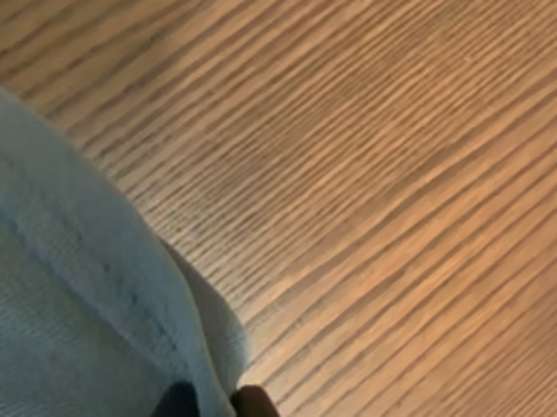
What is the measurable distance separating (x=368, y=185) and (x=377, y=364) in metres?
0.072

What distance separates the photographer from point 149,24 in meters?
0.183

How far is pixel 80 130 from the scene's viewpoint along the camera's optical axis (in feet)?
0.606

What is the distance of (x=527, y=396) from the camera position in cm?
31.0

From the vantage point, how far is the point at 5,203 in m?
0.162

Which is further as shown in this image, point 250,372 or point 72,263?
point 250,372

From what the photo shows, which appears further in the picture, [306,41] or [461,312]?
[461,312]

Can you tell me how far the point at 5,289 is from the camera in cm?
16.7

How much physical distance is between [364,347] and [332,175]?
7.0cm

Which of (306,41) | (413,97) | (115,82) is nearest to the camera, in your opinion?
(115,82)

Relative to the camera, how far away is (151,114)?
0.192 meters

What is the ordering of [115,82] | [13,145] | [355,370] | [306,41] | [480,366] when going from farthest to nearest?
[480,366] > [355,370] > [306,41] > [115,82] > [13,145]

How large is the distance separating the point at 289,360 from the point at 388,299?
0.042 meters

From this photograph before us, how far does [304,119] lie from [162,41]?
0.051m

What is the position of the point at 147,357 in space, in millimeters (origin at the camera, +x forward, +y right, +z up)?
(177, -33, -38)

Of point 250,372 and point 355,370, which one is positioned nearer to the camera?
point 250,372

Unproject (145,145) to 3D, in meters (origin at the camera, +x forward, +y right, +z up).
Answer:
(0.194, -0.038, 0.018)

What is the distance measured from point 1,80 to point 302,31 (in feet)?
0.283

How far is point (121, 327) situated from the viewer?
174mm

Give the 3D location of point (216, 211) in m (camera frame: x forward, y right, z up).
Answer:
(0.212, -0.019, -0.001)

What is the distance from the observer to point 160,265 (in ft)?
0.554

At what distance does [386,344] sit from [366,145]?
79 millimetres

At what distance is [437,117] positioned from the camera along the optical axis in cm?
23.6
